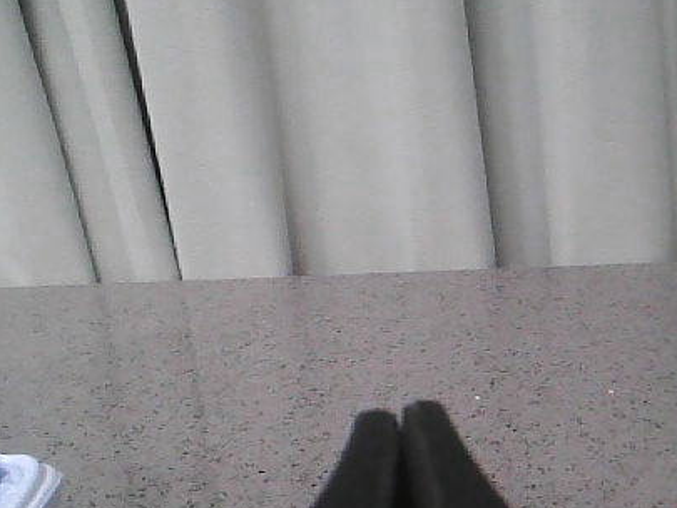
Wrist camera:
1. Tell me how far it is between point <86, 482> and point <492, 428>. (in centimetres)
Roughly 20.7 centimetres.
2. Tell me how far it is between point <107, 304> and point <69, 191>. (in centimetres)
Roughly 11.4 centimetres.
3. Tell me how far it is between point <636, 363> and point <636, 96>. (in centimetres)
Roughly 21.6 centimetres.
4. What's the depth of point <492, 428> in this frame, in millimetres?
About 421 millimetres from the camera.
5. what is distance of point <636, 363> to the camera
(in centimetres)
Point <636, 363> sits about 46.6 centimetres away.
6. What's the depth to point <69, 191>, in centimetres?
Looks like 71.0 centimetres.
